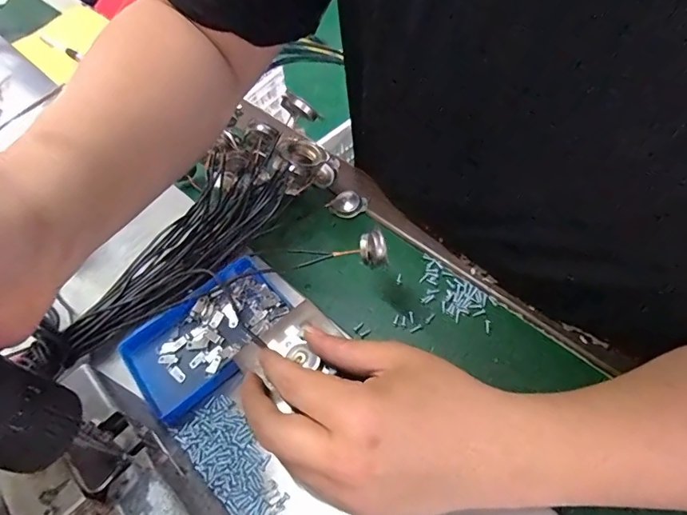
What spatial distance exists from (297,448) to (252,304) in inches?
5.50

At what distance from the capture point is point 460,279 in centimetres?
35.7

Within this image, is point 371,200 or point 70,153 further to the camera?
point 371,200

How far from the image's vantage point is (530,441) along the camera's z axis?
0.704 feet

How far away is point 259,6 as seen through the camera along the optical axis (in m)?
0.296

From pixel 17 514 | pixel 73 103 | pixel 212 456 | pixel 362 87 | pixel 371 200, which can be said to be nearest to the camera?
pixel 17 514

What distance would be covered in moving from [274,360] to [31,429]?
11.9 centimetres

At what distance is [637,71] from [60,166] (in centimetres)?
29.1

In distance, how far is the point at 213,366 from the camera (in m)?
0.313

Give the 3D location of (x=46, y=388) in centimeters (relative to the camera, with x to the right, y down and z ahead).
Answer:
(-10.8, 4.8, 16.3)

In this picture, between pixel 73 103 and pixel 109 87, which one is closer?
pixel 73 103

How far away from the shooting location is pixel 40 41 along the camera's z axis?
68.7 cm

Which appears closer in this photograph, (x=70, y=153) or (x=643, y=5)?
(x=70, y=153)

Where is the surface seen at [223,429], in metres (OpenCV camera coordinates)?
(-0.077, 0.111, 0.288)

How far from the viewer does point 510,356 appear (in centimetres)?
31.7

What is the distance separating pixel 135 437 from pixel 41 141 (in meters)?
0.146

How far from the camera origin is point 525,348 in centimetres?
31.9

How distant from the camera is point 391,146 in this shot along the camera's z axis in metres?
0.360

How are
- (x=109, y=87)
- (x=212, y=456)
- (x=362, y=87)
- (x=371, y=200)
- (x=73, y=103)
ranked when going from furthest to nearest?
(x=371, y=200)
(x=362, y=87)
(x=212, y=456)
(x=109, y=87)
(x=73, y=103)

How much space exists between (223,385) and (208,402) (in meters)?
0.014

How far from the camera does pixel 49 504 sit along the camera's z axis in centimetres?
17.9

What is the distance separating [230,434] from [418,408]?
0.136 metres

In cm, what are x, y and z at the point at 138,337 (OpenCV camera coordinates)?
(-14.9, 5.8, 32.5)
